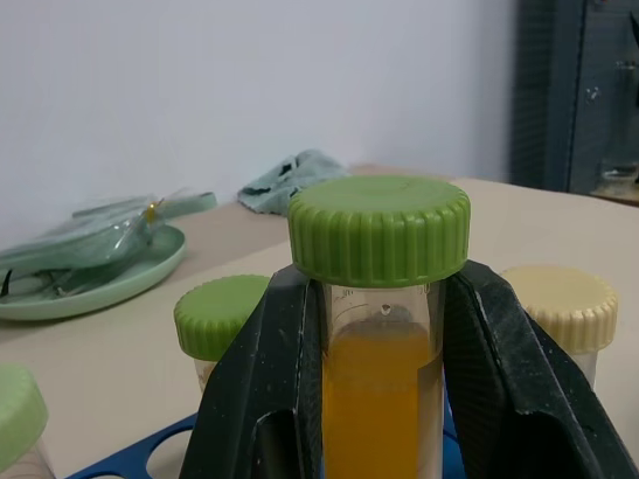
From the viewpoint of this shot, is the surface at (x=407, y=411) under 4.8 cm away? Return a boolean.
False
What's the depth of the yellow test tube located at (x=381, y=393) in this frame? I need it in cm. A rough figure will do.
8 cm.
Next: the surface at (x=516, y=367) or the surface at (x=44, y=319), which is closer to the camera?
The surface at (x=516, y=367).
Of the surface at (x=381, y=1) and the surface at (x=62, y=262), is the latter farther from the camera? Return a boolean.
False
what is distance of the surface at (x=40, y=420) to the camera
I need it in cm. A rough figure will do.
11 cm.
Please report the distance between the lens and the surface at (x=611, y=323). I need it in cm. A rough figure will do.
12 cm.
